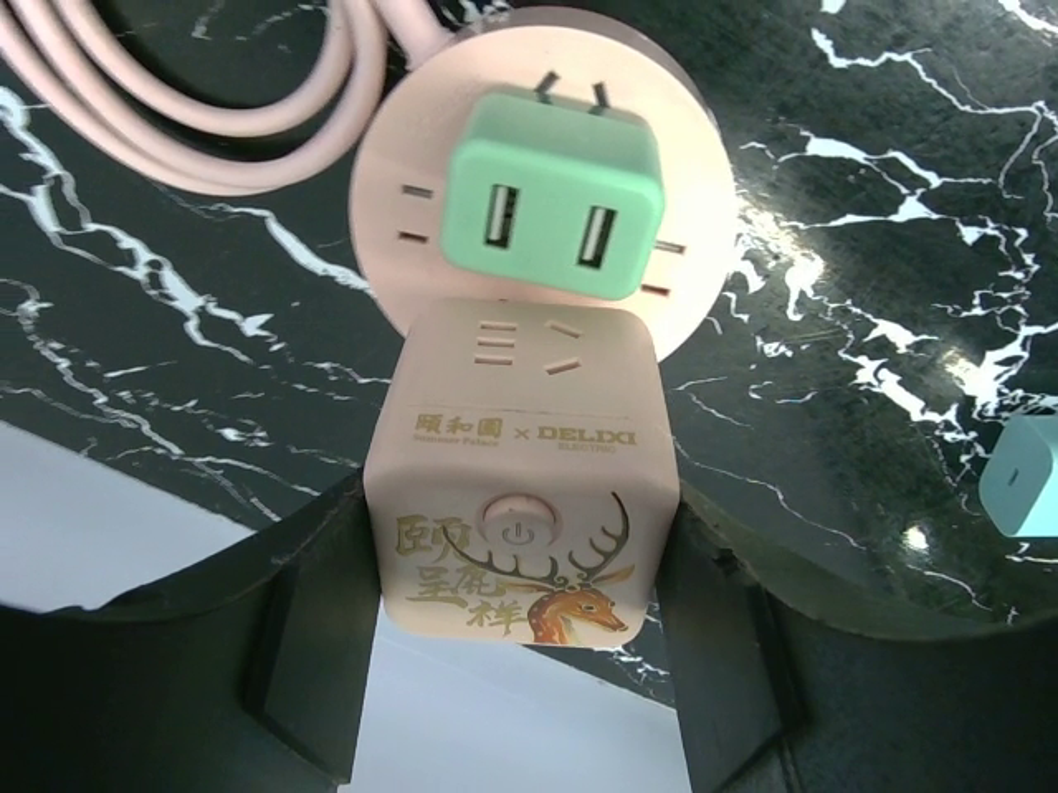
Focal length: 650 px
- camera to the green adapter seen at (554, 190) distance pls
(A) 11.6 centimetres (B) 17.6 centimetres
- (A)
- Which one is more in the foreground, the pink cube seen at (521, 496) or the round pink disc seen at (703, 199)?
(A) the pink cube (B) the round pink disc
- (A)
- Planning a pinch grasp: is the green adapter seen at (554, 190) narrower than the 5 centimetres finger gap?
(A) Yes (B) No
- (A)
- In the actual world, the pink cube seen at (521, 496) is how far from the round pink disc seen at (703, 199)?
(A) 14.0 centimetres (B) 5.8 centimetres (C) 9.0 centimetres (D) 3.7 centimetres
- (C)
